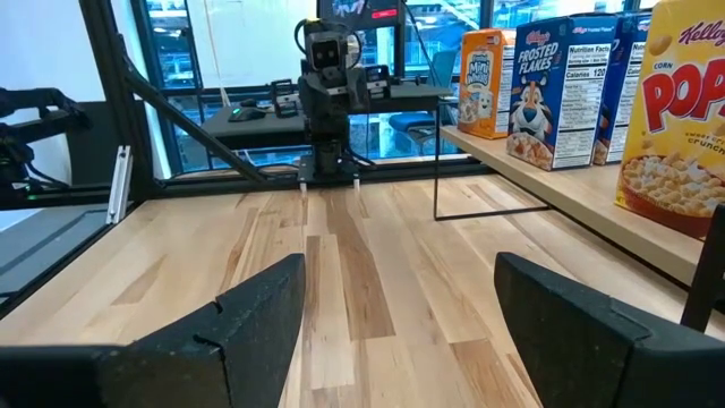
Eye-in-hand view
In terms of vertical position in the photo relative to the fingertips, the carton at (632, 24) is further up.
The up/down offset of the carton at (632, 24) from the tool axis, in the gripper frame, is 8.8 cm up.
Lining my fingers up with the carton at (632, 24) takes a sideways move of 19.5 cm right.
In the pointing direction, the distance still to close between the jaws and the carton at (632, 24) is 22.1 cm.
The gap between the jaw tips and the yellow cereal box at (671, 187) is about 18.6 cm.
